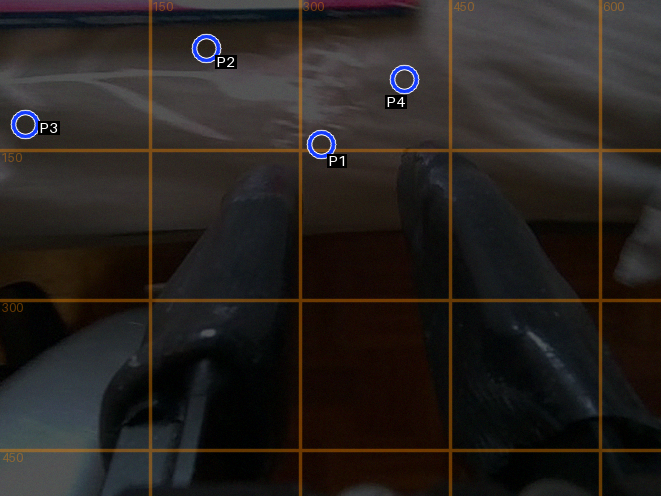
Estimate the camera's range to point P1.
9.8 in.
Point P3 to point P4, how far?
7.4 in.
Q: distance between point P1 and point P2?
2.8 in.
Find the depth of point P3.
9.4 in.
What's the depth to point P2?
9.2 in.
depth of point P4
9.4 in.
